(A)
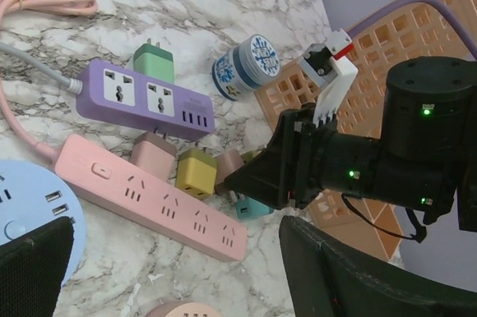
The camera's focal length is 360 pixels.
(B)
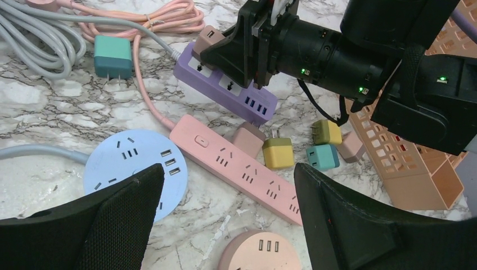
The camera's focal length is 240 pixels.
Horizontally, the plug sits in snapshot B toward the left.
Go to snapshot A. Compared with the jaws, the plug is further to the left in the image.
